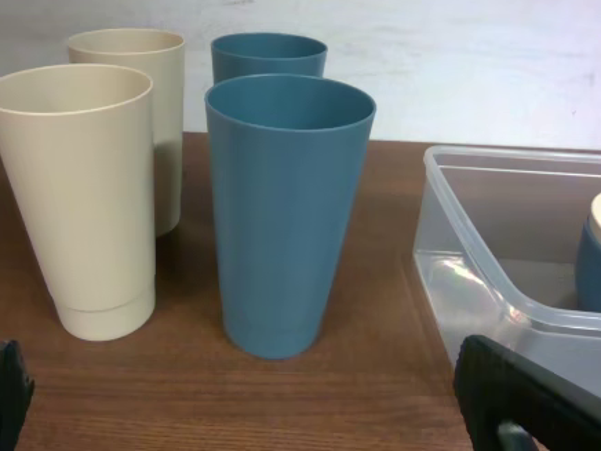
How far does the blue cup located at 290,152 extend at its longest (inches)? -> I'd guess 7.0 in.
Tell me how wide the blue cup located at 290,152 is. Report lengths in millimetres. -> 73 mm wide.
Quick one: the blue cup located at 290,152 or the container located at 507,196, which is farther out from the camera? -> The container is the farther one.
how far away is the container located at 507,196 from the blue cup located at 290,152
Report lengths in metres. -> That's roughly 0.251 m.
